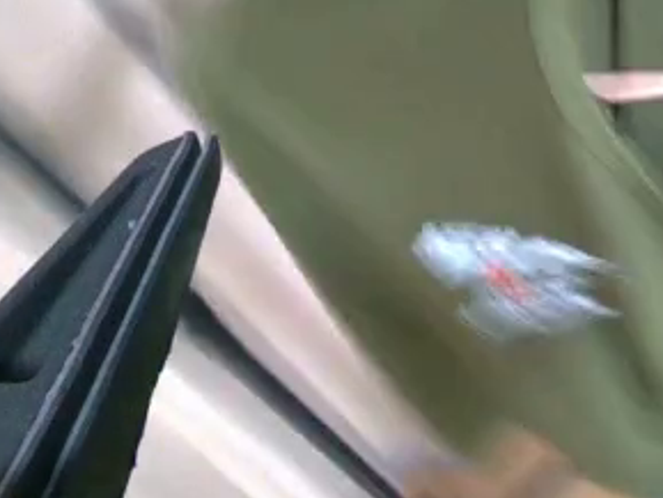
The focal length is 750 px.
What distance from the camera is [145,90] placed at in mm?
726

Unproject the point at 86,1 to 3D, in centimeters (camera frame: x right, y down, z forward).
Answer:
(-20.9, -21.4, 65.6)

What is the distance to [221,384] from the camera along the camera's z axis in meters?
1.002

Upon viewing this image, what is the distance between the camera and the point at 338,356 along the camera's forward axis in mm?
1067

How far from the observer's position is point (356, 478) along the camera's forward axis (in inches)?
49.23

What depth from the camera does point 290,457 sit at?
113.1 centimetres

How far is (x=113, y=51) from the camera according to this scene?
2.269ft

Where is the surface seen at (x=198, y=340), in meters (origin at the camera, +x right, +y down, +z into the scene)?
(-0.158, 0.109, 0.947)

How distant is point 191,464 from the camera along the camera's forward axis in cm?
108.8

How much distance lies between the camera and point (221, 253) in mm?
904

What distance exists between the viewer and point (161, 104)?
2.457ft

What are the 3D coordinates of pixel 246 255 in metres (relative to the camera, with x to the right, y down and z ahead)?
(-0.097, 0.006, 0.900)
